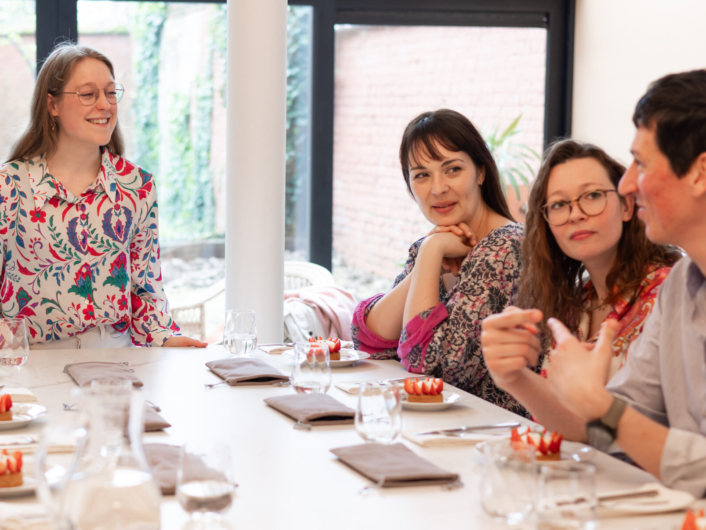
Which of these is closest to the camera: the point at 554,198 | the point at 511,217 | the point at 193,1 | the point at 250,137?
the point at 554,198

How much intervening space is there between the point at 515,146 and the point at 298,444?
4.55m

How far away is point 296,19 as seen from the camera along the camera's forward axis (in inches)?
228

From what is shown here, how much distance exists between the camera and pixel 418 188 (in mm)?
2905

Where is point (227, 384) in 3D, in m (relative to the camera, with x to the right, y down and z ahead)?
(-0.30, 0.29, 2.46)

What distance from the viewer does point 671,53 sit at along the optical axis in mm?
5507

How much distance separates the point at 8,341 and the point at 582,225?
130 centimetres

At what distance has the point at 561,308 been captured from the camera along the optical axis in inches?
97.1

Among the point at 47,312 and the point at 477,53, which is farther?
the point at 477,53

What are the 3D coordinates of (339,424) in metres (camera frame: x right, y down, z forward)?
(-0.03, 0.32, 2.08)

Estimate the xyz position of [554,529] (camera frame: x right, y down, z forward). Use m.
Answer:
(0.26, 0.34, 1.35)

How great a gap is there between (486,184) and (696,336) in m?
1.23

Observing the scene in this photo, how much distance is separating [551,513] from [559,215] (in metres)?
1.15

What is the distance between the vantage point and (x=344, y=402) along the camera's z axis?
2270mm

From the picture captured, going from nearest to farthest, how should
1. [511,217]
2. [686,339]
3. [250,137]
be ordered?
[686,339], [511,217], [250,137]

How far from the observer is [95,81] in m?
3.08

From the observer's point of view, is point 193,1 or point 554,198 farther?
point 193,1

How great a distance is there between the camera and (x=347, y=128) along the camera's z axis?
5.97 meters

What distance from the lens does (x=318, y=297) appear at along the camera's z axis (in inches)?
196

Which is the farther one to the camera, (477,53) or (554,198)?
(477,53)

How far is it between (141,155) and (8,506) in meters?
4.37

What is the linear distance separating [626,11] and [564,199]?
3.78m

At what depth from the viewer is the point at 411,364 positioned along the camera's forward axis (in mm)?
2700
